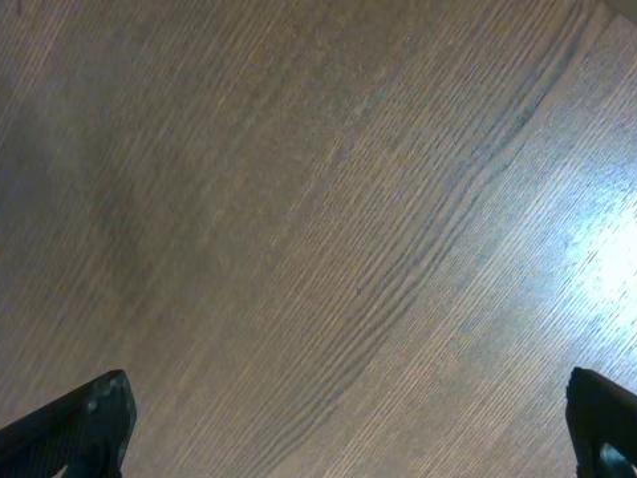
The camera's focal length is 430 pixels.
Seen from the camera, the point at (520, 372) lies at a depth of 271 millimetres.
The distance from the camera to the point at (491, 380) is 274 millimetres.
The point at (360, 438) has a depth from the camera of 288 millimetres.
